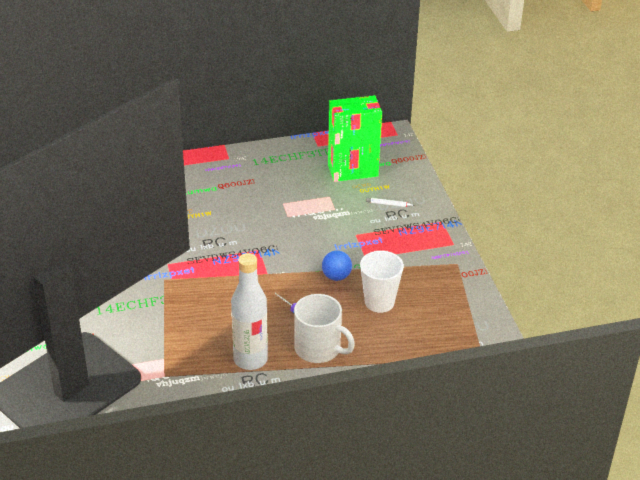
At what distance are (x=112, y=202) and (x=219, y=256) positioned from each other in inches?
17.27

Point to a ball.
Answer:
[336, 265]

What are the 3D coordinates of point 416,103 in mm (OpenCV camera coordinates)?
(332, -470, 4307)

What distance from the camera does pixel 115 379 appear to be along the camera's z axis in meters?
2.15

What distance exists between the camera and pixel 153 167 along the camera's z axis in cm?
203.5

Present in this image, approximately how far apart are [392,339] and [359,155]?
0.47 m

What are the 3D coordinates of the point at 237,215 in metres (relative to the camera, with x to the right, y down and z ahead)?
(-0.165, -0.049, 2.501)

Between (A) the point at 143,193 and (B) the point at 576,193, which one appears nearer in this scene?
(A) the point at 143,193

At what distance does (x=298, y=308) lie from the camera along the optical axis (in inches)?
86.19

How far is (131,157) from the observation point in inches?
78.12

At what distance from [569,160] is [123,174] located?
7.790 ft

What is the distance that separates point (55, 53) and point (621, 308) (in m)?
1.85

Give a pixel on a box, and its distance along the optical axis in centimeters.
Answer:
[354,138], 252.5 centimeters

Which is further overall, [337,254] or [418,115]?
[418,115]

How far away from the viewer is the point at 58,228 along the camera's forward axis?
6.352ft

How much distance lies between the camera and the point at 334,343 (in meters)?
2.18

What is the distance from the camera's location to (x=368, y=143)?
2.54 metres

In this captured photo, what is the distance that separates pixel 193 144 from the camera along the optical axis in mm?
2670

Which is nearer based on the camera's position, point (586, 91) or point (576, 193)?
point (576, 193)
